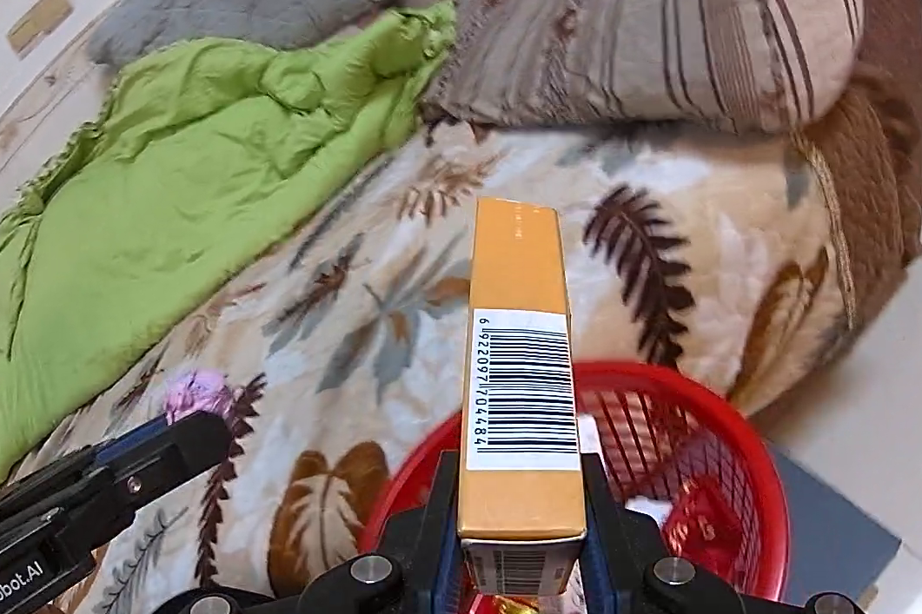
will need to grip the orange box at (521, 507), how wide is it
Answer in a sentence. The span of the orange box at (521, 507) from edge to edge is 2.5 cm.
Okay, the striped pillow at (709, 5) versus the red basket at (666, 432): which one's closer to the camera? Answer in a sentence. Of the striped pillow at (709, 5) and the red basket at (666, 432), the shallower in depth is the red basket.
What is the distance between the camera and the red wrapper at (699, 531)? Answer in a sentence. The red wrapper at (699, 531) sits 24.2 cm from the camera.
